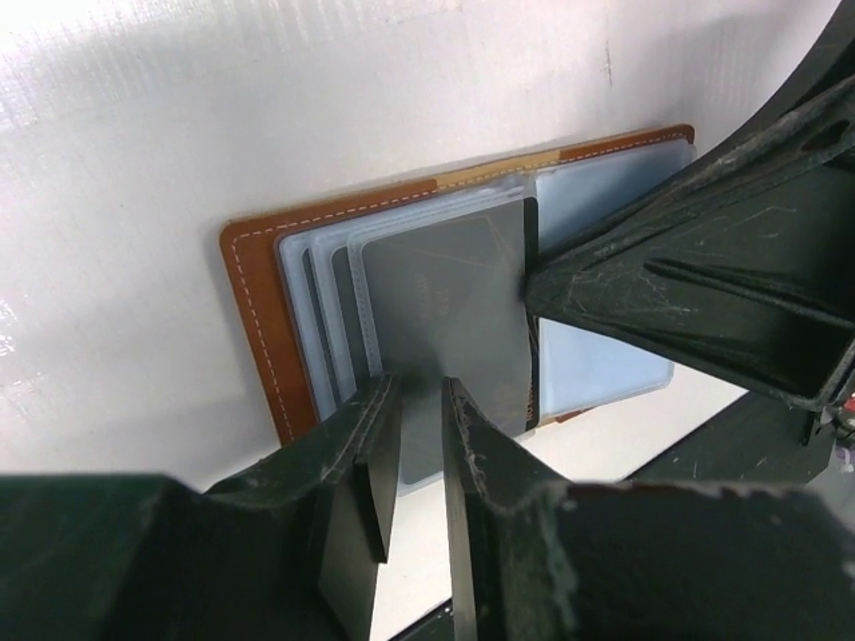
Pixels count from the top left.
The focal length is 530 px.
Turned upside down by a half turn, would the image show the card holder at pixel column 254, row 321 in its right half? yes
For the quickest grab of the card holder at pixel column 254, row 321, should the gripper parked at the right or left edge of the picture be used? left
